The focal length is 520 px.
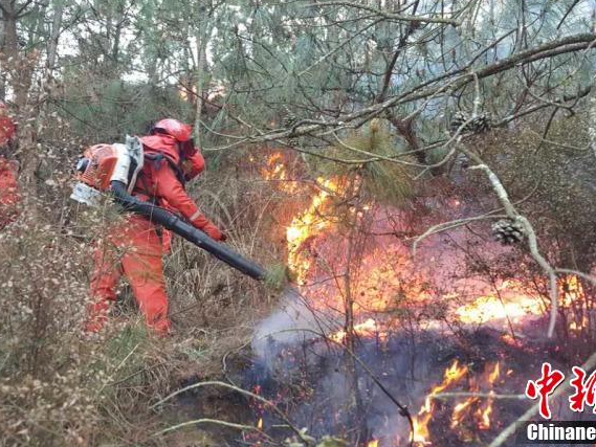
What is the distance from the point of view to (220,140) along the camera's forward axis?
277 inches

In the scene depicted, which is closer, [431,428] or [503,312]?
[431,428]

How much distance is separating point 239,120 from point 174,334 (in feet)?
8.69

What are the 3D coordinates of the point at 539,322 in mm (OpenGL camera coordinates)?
(2256, -929, -4907)

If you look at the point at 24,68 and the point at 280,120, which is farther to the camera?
the point at 280,120

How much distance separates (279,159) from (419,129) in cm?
233

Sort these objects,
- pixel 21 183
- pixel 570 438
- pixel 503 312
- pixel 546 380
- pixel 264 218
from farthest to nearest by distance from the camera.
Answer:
pixel 264 218 > pixel 503 312 > pixel 570 438 > pixel 546 380 > pixel 21 183

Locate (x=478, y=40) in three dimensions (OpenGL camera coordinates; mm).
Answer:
(1543, 1572, -4491)

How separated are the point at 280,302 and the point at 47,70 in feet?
10.9

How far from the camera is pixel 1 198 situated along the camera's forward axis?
220 cm

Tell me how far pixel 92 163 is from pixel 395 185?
7.93ft

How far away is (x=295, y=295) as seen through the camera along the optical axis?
4866mm

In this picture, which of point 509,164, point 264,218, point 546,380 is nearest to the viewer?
point 546,380

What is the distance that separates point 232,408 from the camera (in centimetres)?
426

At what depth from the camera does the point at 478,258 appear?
15.6ft

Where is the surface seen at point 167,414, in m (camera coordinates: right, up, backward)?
(-0.97, -1.40, -3.82)

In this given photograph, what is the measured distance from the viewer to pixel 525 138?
14.2 ft

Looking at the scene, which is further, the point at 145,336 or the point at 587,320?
the point at 587,320

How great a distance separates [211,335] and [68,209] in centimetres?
273

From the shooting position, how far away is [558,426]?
3.73 metres

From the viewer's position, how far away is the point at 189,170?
510 centimetres

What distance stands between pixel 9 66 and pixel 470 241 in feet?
13.1

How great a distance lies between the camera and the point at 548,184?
13.6ft
